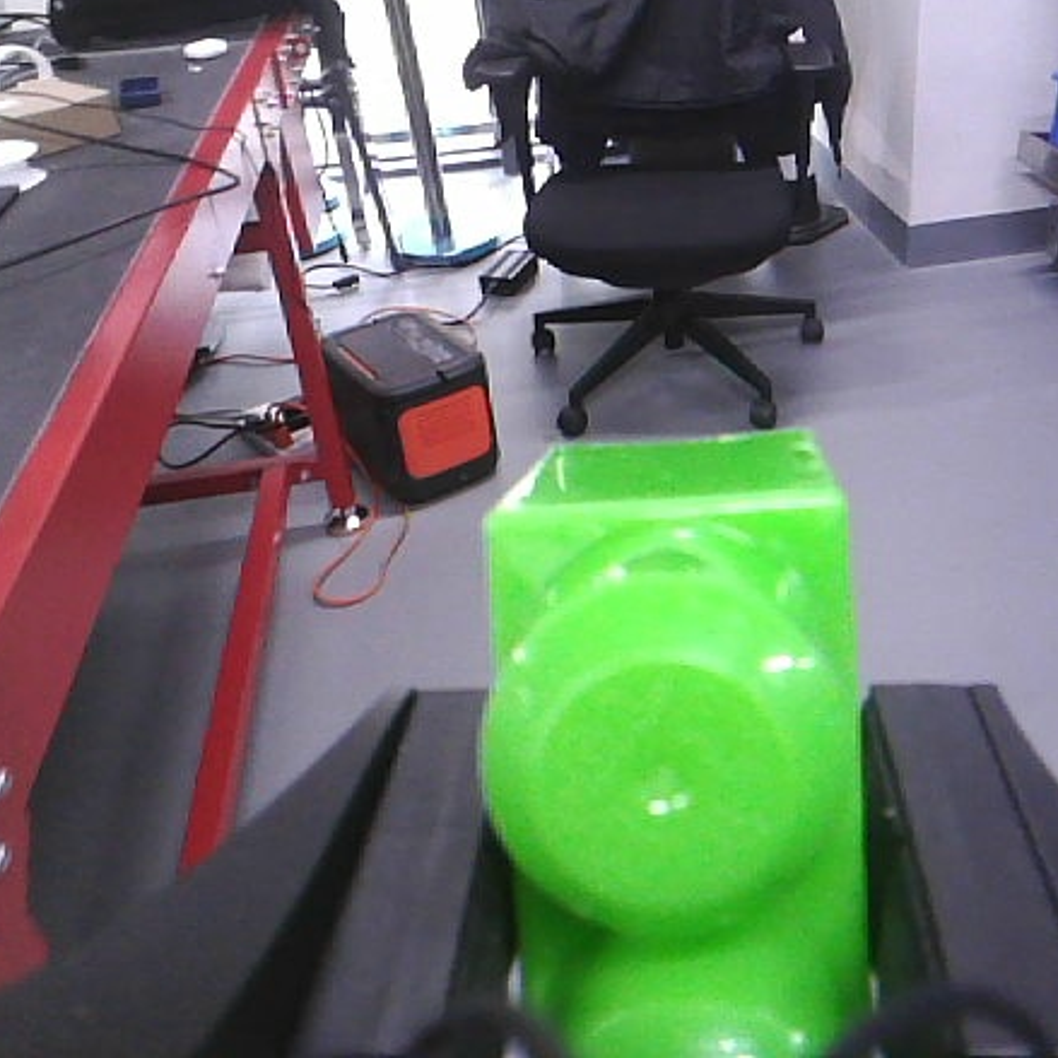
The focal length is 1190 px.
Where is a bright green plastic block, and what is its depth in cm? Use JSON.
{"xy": [676, 702], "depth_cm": 8.5}
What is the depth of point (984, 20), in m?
2.623
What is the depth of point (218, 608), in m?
1.958
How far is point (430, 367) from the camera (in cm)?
210.6
